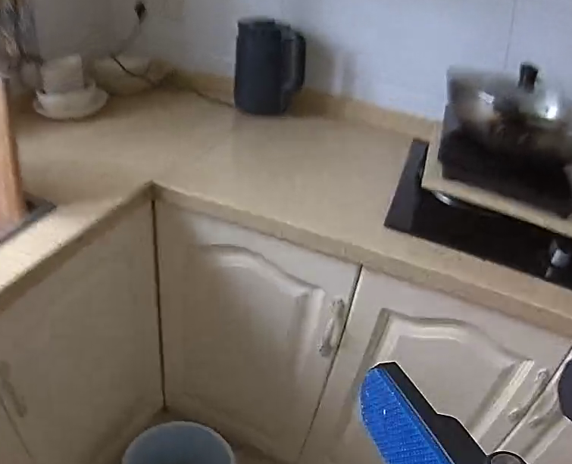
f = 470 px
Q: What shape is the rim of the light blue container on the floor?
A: Its rim is round.
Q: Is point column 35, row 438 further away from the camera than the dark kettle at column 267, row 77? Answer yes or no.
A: No
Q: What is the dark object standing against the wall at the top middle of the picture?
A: An electric kettle
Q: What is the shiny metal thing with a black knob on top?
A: It is a cooking pan with a lid.
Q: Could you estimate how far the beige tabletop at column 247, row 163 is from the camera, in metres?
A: Roughly 0.984m from the viewpoint.
